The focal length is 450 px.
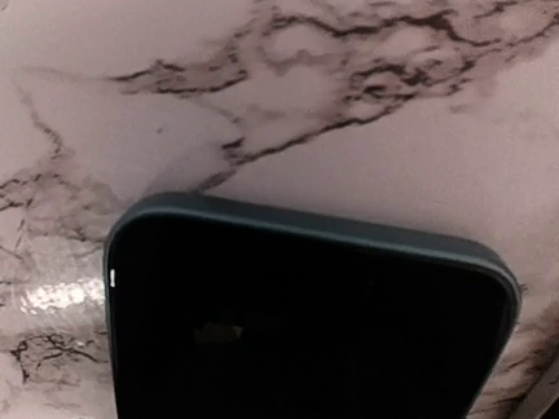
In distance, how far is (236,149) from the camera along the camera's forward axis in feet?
0.232

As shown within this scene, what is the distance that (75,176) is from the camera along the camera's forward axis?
0.241 ft

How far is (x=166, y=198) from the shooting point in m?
0.073

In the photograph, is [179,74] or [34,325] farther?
[34,325]

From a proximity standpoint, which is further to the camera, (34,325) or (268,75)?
(34,325)

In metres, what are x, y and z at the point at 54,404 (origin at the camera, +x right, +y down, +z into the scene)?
(-0.057, 0.050, 0.097)

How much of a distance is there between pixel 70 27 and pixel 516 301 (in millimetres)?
93

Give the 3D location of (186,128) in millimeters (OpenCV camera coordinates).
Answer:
(-15, -13, 70)

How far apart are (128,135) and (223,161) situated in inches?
0.65

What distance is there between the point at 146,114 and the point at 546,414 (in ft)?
0.338

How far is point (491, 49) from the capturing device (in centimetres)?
6.3

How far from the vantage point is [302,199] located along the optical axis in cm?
7.3

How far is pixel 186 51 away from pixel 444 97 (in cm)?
4.1

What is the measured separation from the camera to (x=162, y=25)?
63 mm

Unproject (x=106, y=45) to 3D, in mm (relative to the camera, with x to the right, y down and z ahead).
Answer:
(-27, -26, 65)

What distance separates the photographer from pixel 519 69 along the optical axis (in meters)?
0.063

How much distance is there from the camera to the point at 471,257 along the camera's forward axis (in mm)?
72

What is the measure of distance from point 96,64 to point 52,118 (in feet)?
0.042

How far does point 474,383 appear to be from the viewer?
81 millimetres
